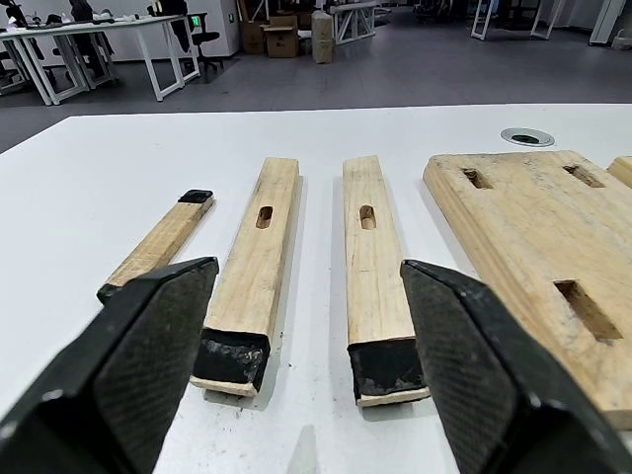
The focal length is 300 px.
1. Guess how far point column 103, row 150 is from the lens.
Approximately 38.3 cm
2. Which would the camera see as farther away: point column 458, row 126 or point column 477, row 385?
Point column 458, row 126
3. What is the depth value of point column 484, row 250?
Approximately 19.8 cm
4. hey which is further back, point column 23, row 147 or point column 355, row 258
Point column 23, row 147
